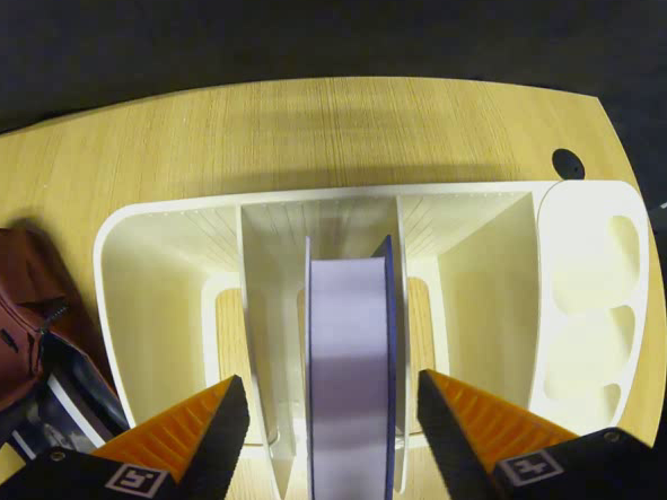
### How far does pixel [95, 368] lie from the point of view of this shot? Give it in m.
I'd say 0.280 metres.

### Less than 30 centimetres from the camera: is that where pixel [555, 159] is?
No

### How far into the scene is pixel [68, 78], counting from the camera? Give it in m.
It's 0.277 metres away.

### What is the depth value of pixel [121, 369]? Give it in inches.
The camera is 7.5 inches from pixel [121, 369].

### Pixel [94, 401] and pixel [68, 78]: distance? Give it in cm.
roughly 39.7 centimetres

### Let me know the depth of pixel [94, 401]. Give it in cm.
Around 27.7 centimetres.

